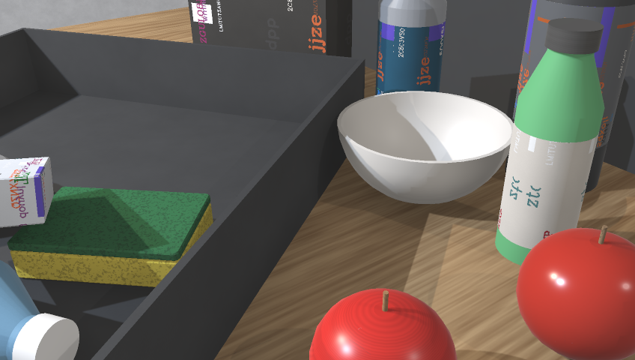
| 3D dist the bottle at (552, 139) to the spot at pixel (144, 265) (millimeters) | 260 |
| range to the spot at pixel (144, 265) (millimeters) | 372 |
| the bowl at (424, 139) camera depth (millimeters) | 533 |
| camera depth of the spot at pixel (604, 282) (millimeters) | 291 |
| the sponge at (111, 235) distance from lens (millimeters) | 383 |
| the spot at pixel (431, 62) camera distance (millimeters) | 584 |
